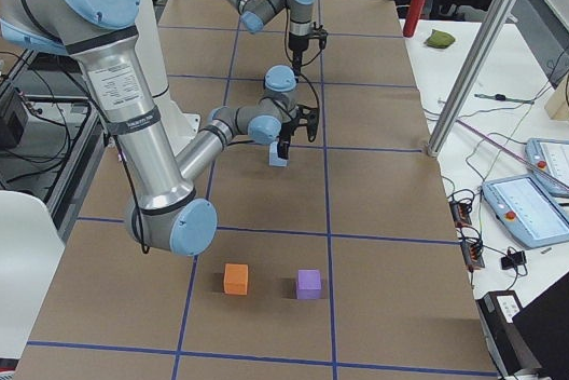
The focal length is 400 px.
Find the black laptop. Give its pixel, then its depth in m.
(561, 326), 0.862 m
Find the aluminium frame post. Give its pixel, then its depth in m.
(500, 13), 1.020 m
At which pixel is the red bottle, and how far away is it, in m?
(415, 11), 1.987 m
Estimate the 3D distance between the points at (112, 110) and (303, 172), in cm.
83.5
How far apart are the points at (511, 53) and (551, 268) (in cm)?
133.9
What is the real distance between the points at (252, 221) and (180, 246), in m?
0.521
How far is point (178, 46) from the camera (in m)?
1.853
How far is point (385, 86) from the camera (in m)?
1.678
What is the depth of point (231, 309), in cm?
109.0
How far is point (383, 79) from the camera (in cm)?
171.1
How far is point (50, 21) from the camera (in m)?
0.602
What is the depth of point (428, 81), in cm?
187.3
